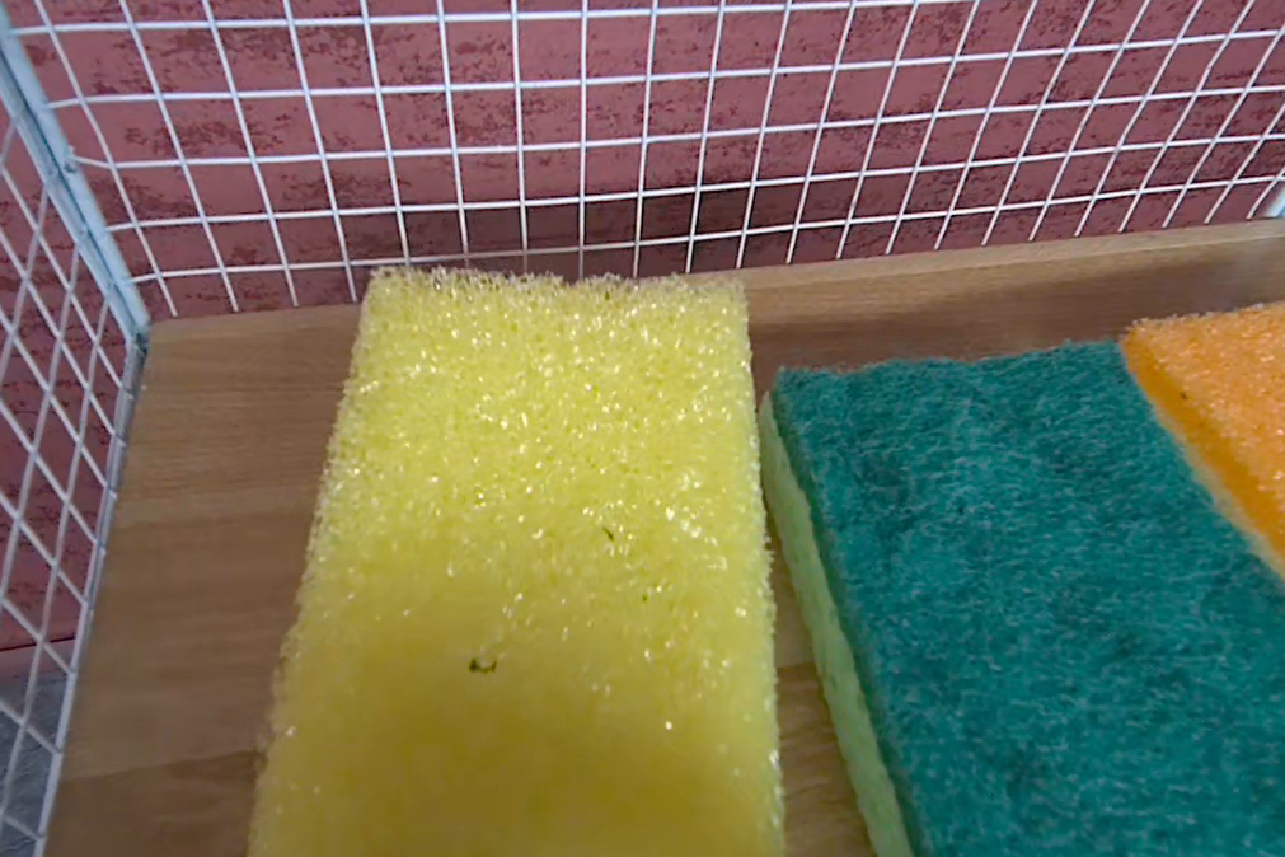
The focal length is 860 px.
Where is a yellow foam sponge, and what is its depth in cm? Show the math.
Pixel: (520, 763)
Edges: (277, 686), (774, 706)
Size in the image = sqrt((774 - 277)^2 + (706 - 686)^2) = 497 px
Physical size ≈ 6.6 cm
Depth = focal length * physical size / size in the image = 860 * 6.6 / 497 = 11.4 cm
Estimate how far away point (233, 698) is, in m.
0.137
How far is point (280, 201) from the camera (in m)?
0.386
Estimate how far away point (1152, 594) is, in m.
0.132
